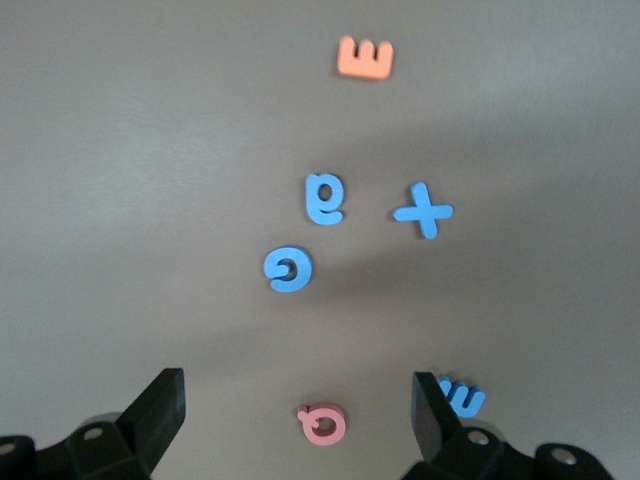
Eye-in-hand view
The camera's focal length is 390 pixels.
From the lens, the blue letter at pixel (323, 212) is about 25.7 centimeters away.
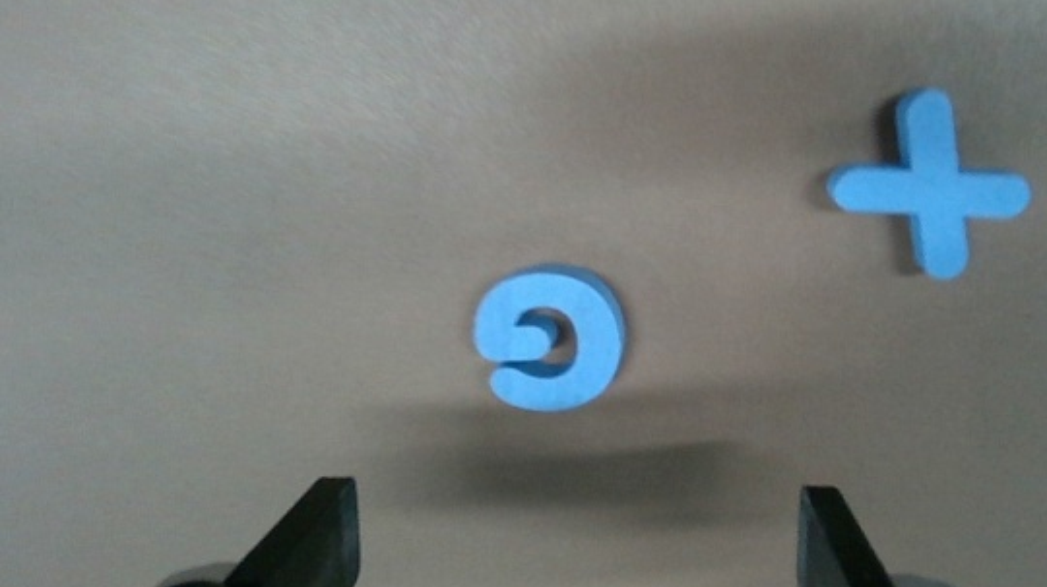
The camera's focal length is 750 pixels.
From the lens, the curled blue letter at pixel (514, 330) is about 16.2 centimeters away.
